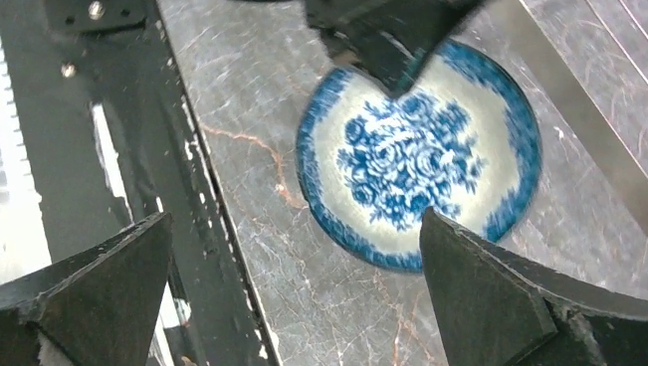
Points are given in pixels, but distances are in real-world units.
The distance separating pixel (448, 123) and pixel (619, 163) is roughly 193 millimetres.
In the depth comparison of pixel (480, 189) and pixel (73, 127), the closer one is pixel (480, 189).
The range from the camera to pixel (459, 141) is 250 millimetres.
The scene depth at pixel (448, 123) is 251 millimetres.
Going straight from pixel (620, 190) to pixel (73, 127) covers 423 millimetres.
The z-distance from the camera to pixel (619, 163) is 352 millimetres.
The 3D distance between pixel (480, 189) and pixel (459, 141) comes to 30 millimetres.
